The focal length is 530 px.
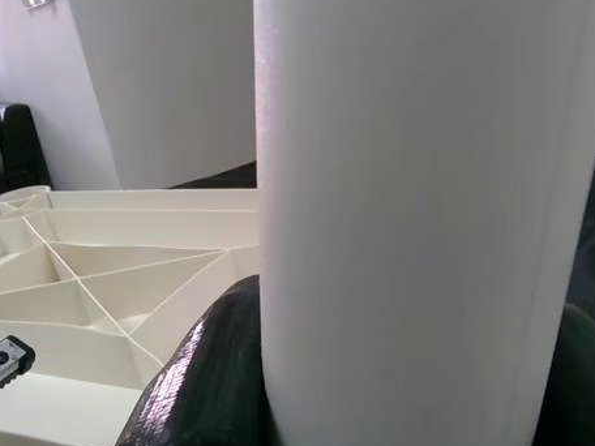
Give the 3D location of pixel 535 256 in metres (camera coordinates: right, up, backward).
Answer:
(0.025, -0.003, -0.053)

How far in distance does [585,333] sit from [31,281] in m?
0.397

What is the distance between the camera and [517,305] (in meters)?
0.054

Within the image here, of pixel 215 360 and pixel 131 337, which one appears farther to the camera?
pixel 131 337

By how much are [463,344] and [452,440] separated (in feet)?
0.036

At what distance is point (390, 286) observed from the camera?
5.3 cm

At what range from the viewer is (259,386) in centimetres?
6.2

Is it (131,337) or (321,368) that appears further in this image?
(131,337)

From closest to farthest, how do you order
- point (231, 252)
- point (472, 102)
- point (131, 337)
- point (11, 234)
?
point (472, 102) → point (131, 337) → point (231, 252) → point (11, 234)

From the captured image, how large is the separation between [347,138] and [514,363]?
0.097 feet

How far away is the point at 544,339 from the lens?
5.6 centimetres

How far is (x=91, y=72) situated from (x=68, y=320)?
34.72 inches

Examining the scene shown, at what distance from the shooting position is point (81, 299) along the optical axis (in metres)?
0.311

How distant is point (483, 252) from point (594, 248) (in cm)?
30.6

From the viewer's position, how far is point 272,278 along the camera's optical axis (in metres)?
0.061

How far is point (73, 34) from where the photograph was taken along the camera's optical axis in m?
1.034

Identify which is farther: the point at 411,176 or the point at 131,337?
the point at 131,337

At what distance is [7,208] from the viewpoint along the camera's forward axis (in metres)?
0.511

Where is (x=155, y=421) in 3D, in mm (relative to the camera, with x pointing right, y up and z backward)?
(-15, -21, -57)

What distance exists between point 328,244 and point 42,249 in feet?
1.302

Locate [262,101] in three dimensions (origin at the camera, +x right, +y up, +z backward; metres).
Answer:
(-0.004, 0.014, -0.061)

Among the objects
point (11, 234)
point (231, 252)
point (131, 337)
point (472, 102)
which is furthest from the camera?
point (11, 234)

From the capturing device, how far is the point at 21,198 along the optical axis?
0.524 m
